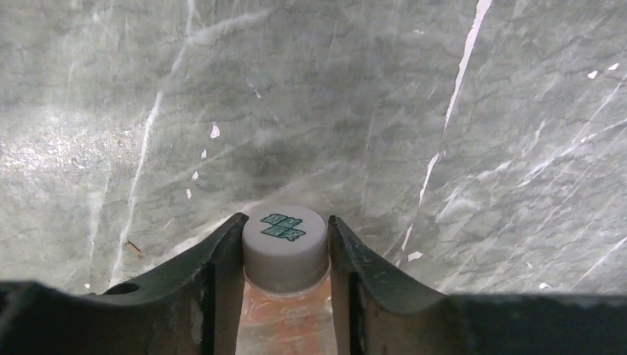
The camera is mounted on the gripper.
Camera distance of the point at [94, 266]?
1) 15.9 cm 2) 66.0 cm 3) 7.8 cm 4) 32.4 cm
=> 1
